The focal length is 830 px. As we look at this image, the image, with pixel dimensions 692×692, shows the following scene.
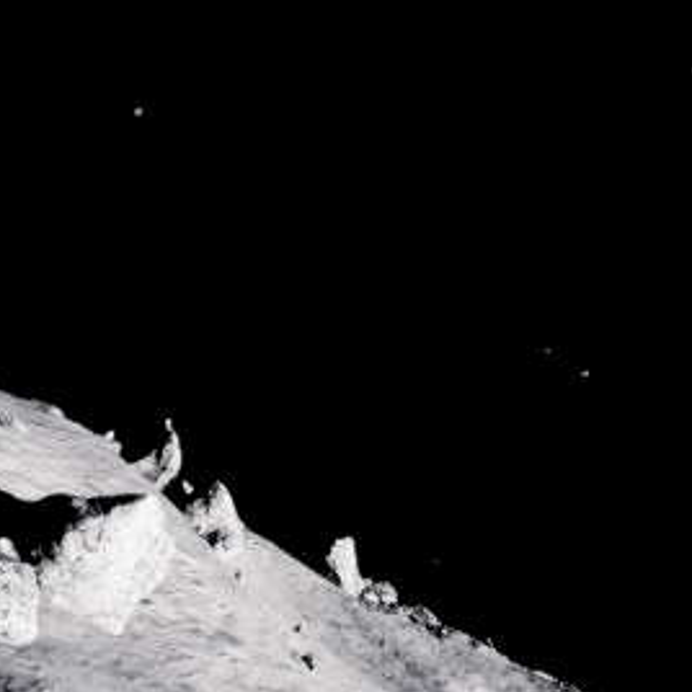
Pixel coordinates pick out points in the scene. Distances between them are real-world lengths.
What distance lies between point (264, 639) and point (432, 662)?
27626mm

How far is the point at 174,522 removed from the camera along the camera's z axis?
26207 mm

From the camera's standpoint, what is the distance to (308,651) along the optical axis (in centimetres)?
2286

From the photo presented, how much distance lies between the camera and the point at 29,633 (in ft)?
38.8

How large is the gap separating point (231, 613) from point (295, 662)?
2.12m

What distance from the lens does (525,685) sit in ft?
163

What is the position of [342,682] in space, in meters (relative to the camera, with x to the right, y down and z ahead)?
(-0.10, 9.88, 22.68)

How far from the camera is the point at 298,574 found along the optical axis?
4831 centimetres

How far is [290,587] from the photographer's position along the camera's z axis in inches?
1723

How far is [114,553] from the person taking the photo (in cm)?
1400

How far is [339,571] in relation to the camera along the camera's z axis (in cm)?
5162

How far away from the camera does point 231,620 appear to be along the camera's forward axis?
20311 millimetres

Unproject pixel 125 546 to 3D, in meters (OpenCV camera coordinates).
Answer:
(-3.85, 3.64, 14.18)

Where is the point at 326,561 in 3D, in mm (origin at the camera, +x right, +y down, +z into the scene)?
(-1204, 14392, 51943)
